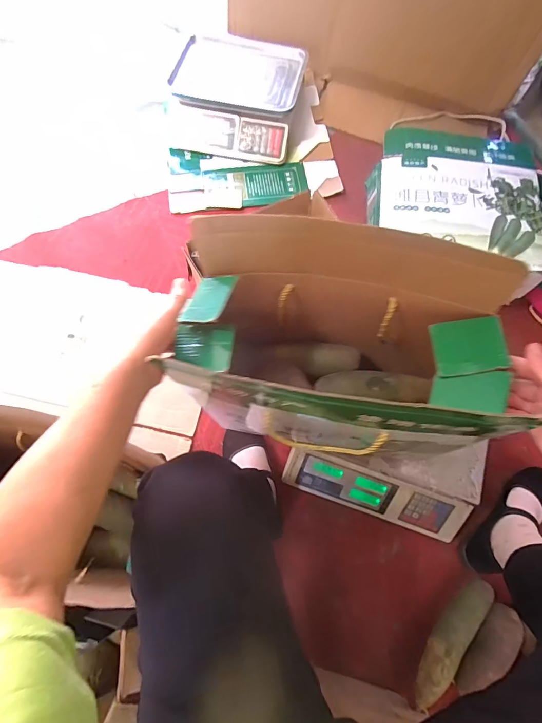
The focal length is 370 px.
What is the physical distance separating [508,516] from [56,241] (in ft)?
3.734

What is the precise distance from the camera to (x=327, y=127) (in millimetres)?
1098

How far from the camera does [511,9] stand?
0.860 m

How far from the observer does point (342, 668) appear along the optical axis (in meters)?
0.642

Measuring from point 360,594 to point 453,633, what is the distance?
0.159m

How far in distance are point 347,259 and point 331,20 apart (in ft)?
3.408

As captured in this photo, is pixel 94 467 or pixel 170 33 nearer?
pixel 94 467

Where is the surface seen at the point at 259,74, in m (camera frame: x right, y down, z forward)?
(-0.030, -0.782, 1.020)

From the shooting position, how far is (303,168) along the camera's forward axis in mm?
1026

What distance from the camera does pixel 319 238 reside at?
0.397 meters

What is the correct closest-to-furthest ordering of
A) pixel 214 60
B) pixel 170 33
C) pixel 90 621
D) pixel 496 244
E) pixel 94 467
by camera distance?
pixel 94 467 → pixel 90 621 → pixel 496 244 → pixel 214 60 → pixel 170 33

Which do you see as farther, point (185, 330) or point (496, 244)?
point (496, 244)

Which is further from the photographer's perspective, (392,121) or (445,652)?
(392,121)

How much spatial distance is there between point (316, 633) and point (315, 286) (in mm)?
602

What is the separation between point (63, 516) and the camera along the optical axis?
25.7cm

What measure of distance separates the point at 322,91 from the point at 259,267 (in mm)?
1007

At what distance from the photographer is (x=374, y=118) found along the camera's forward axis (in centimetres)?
110.1

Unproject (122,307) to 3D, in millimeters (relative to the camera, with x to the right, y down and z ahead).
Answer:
(-349, -126, 877)

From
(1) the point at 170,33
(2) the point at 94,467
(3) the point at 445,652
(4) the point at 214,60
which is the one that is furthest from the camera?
(1) the point at 170,33

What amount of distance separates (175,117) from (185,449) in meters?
0.927

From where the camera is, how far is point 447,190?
82.4cm

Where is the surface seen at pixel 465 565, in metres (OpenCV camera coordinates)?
(0.360, 0.377, 0.693)

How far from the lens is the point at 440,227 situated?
781 millimetres
